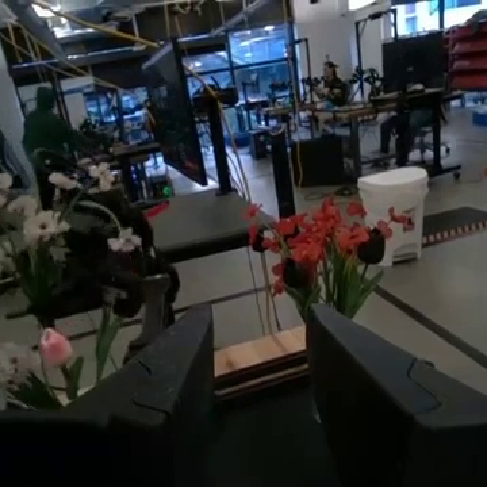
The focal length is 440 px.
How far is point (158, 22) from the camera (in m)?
5.457
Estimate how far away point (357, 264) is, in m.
0.585
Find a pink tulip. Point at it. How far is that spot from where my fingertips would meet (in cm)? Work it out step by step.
Where the fingertips would meet: at (264, 321), depth: about 10.9 cm
Pink tulip: at (57, 351), depth: about 47.6 cm
Ahead = object depth - fingertip depth = 47.6 - 10.9 = 36.7 cm
Right of the fingertips: about -18.8 cm
Down from the fingertips: about 9.5 cm
Total distance = sqrt(ahead^2 + right^2 + down^2) = sqrt(36.7^2 + (-18.8)^2 + 9.5^2) = 42.3 cm
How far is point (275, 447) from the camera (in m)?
0.670
